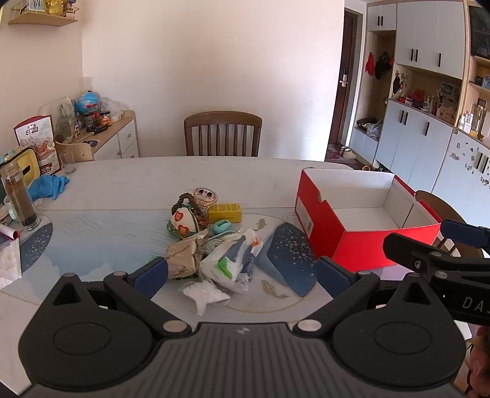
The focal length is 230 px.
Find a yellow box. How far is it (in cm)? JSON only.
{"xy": [230, 212], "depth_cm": 48.2}
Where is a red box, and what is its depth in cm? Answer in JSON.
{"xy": [348, 212], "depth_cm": 55.1}
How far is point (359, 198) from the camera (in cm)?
54.9
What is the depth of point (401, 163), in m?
2.08
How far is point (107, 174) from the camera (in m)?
0.66
